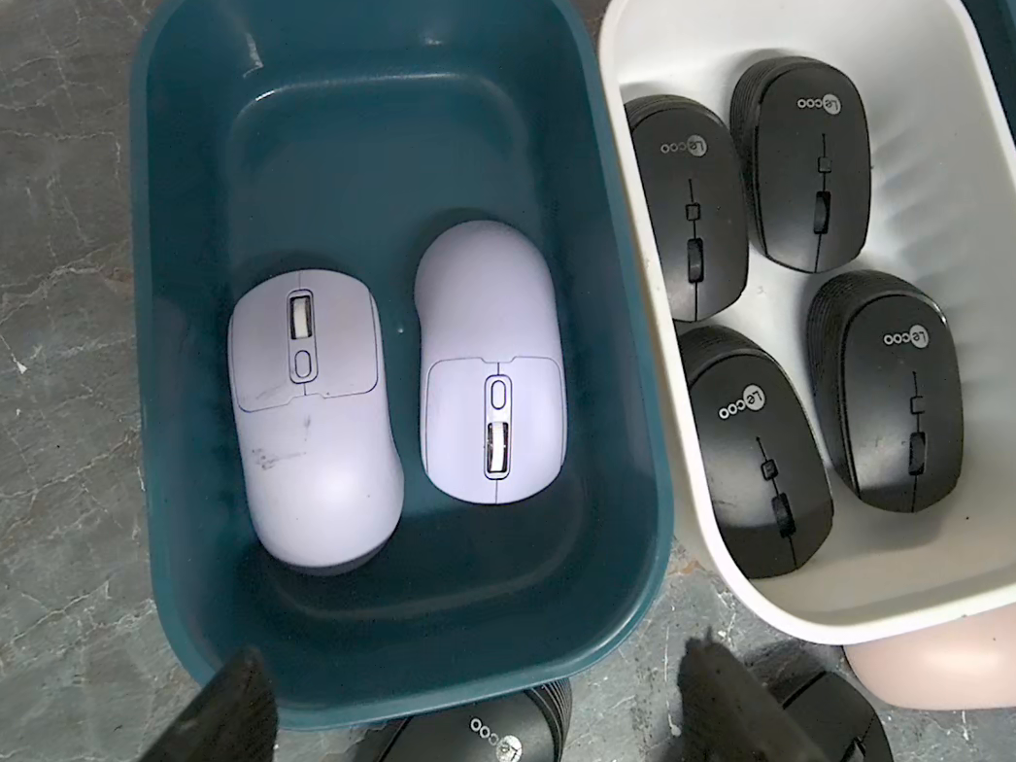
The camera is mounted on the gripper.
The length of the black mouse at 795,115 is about 93mm.
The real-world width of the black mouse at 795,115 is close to 60mm.
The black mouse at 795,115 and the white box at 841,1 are 53mm apart.
